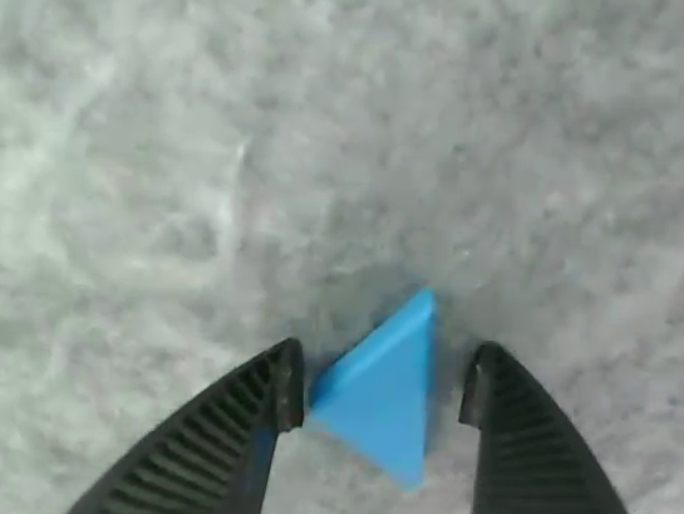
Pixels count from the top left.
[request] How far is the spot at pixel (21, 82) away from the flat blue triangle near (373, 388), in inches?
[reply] 3.4 in
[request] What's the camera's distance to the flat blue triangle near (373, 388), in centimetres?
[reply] 11.6 cm
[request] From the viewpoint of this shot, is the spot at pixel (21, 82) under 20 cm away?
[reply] yes
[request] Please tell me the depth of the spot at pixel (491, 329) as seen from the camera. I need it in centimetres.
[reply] 11.7 cm
